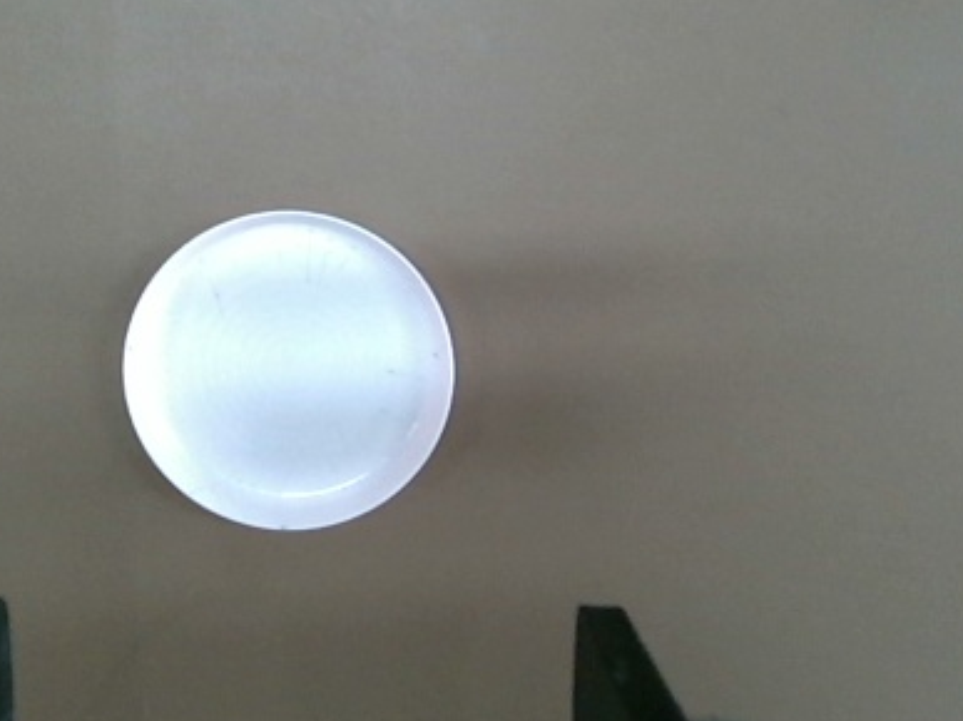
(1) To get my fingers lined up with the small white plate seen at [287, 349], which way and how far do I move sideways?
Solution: left by 31 mm
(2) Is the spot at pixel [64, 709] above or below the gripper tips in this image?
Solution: below
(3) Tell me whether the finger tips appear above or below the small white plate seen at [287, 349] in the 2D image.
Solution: below
